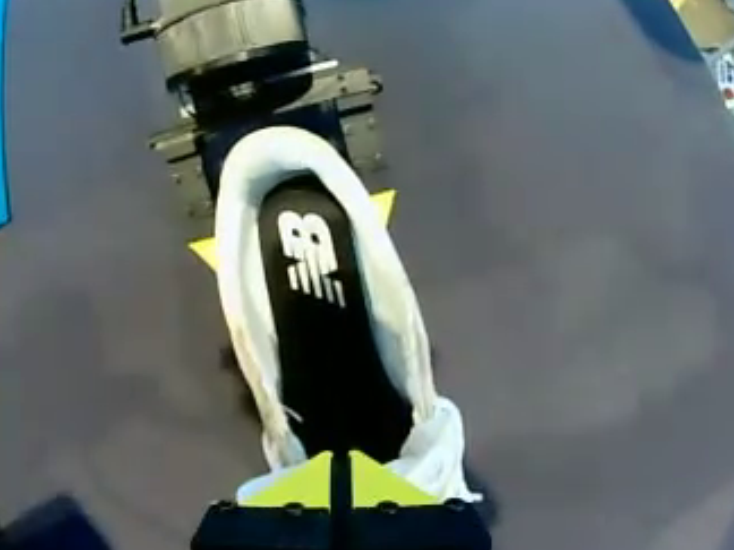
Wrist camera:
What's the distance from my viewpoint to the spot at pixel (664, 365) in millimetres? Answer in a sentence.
The camera is separated from the spot at pixel (664, 365) by 316 mm.
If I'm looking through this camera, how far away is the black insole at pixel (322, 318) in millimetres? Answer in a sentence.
Measured from the camera, the black insole at pixel (322, 318) is 273 mm away.
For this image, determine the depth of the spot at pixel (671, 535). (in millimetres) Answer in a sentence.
The image puts the spot at pixel (671, 535) at a depth of 300 mm.
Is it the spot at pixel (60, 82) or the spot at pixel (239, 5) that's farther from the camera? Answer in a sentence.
Measured from the camera, the farther of the spot at pixel (60, 82) and the spot at pixel (239, 5) is the spot at pixel (60, 82).
